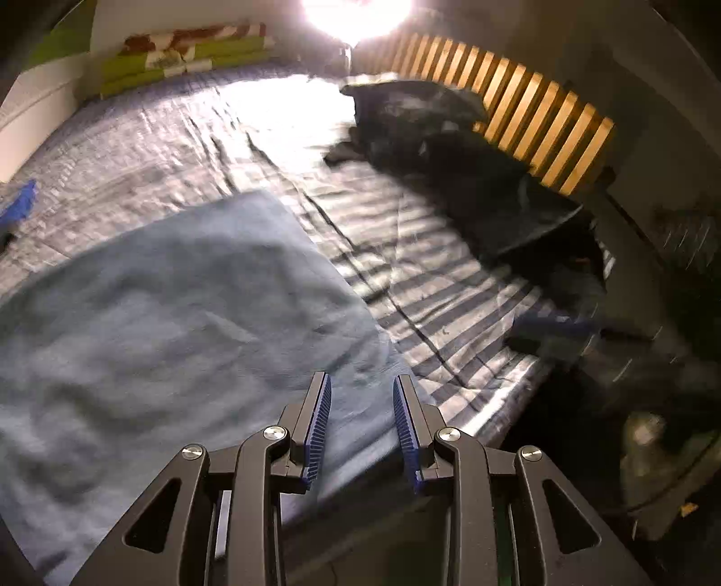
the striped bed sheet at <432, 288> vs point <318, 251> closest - point <318, 251>
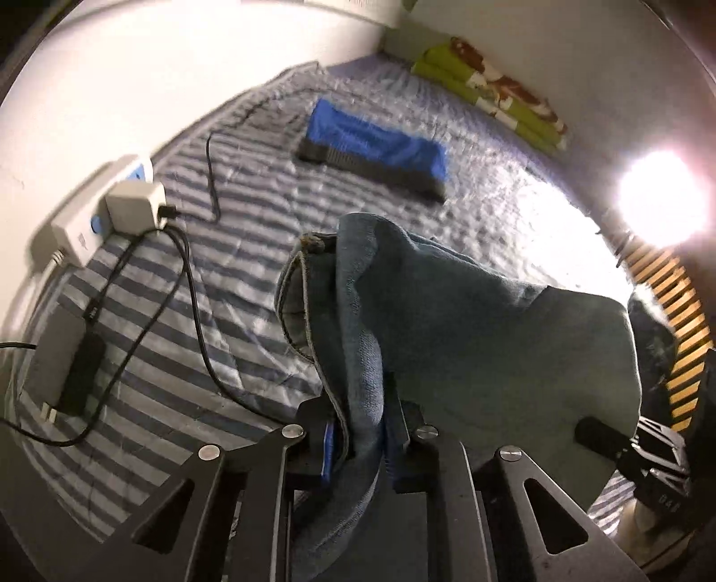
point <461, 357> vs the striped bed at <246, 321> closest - point <461, 357>
